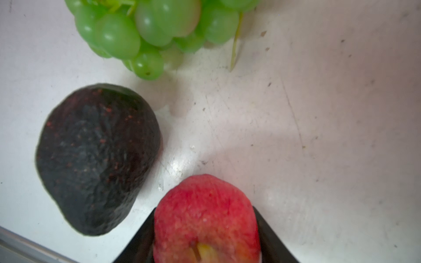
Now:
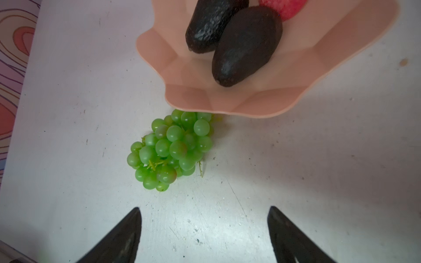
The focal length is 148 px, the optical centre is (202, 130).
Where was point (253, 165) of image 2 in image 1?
[346, 55]
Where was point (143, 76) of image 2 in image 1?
out of view
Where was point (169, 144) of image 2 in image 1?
out of view
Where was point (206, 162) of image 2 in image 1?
[245, 42]
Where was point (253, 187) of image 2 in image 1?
[332, 99]
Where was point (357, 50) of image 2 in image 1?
out of view
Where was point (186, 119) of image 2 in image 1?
out of view
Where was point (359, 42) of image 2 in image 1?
out of view
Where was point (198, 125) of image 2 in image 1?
out of view
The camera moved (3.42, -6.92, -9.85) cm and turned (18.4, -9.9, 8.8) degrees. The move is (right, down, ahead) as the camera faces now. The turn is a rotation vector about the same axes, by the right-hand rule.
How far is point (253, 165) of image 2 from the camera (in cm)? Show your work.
Match in image 1: (346, 55)
Lens distortion: small, but non-square pixels can throw off triangulation
Depth by eye ≈ 18.3 cm
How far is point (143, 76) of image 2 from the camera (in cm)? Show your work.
Match in image 1: out of view, so can't triangulate
Depth by eye ≈ 27.0 cm
